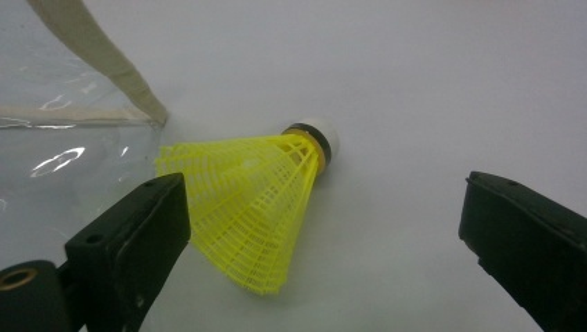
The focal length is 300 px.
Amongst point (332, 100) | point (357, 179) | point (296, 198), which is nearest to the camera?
point (296, 198)

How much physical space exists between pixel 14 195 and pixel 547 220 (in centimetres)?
19.7

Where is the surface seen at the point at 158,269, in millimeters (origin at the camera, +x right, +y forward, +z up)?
(-30, 68, -24)

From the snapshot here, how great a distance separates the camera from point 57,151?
0.148 m

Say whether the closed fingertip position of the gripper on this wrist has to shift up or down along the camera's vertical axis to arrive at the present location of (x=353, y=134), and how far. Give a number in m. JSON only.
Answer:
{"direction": "up", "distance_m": 0.024}

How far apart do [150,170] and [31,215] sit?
5.2 cm

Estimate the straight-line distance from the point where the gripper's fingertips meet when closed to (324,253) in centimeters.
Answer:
4.3

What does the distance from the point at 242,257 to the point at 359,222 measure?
0.059 metres

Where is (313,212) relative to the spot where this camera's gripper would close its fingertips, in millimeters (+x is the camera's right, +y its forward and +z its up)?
(0, 35, -16)

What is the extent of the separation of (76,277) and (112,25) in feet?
0.660

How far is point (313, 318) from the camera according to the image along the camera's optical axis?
0.409 ft

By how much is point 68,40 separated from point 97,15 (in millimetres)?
149

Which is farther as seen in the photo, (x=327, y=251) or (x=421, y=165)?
(x=421, y=165)

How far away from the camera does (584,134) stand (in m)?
0.191

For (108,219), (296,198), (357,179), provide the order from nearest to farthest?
1. (108,219)
2. (296,198)
3. (357,179)

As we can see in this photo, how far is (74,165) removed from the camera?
14.6 cm

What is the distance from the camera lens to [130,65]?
112mm

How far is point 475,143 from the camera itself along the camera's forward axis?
0.587ft

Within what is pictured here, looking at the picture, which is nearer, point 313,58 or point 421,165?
point 421,165

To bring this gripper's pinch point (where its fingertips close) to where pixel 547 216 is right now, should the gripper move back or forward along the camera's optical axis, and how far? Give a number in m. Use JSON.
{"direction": "back", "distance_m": 0.044}

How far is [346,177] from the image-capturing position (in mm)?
159

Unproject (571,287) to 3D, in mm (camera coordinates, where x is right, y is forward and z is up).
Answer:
(57, 61, -25)

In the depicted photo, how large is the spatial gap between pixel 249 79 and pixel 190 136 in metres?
0.053

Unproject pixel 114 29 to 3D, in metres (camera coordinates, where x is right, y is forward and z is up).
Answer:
(-0.117, 0.196, 0.090)

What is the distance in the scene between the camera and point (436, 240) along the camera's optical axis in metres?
0.146

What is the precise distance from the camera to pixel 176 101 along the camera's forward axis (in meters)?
0.173
